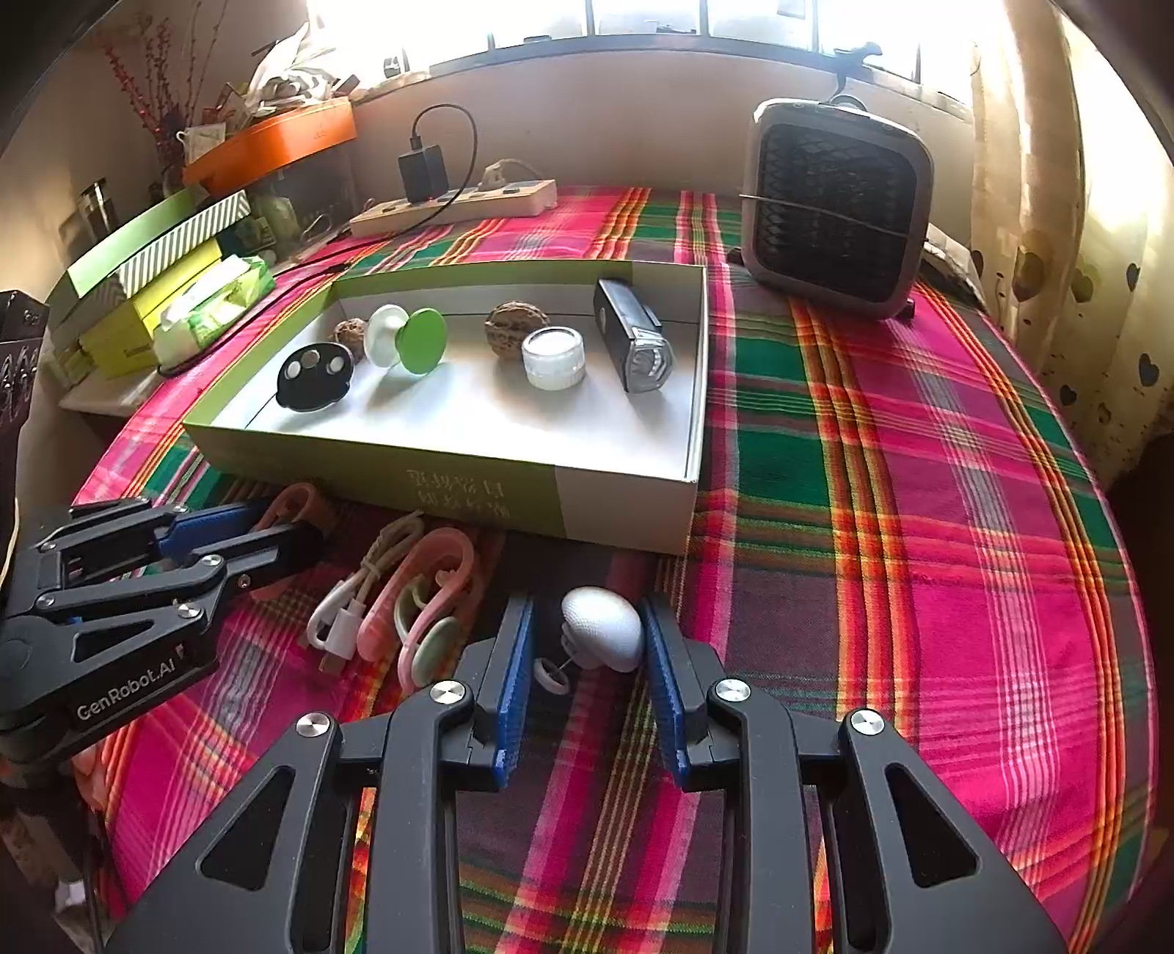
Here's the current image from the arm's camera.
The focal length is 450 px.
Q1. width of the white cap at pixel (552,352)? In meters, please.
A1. Approx. 0.027m.

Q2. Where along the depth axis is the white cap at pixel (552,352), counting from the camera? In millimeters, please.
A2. Approx. 184mm.

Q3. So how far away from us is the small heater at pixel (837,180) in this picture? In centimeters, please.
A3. Approx. 17.7cm.

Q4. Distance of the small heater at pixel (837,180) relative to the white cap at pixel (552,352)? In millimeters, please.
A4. Approx. 191mm.

